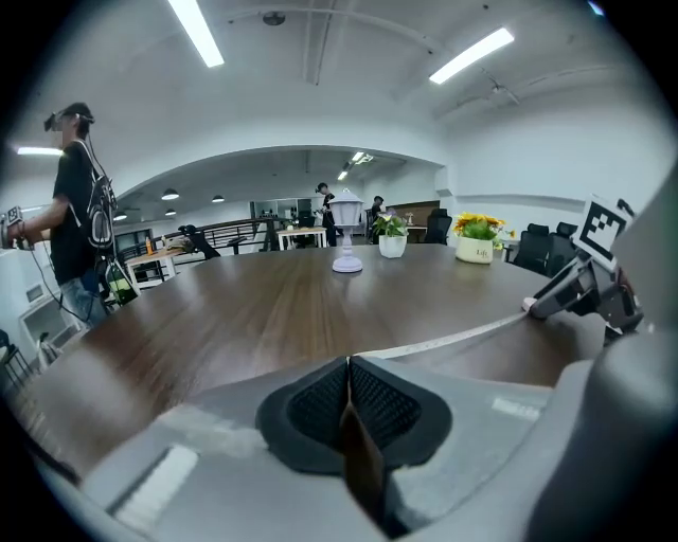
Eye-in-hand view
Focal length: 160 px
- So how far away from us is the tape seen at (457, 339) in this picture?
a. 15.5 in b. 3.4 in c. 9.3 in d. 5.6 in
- d. 5.6 in
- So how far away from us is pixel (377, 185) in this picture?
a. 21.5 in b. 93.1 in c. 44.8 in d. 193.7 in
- d. 193.7 in
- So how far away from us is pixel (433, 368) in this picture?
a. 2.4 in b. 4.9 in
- b. 4.9 in
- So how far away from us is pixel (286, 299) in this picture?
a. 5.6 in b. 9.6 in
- b. 9.6 in
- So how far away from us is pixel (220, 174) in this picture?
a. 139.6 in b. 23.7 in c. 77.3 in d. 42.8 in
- a. 139.6 in
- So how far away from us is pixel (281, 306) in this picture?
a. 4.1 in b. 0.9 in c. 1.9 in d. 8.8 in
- d. 8.8 in
